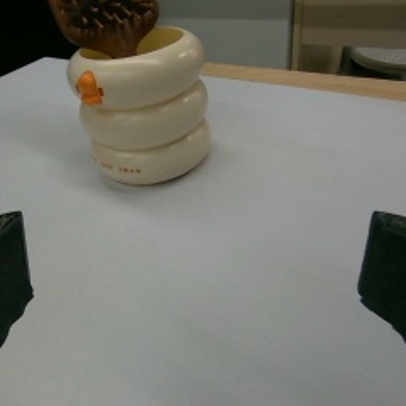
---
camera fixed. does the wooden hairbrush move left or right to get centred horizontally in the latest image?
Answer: Right.
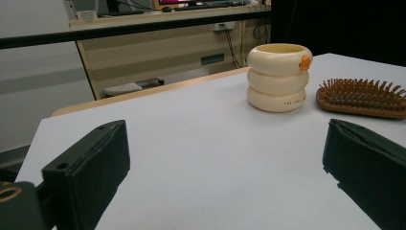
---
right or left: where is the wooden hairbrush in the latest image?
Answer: Right.
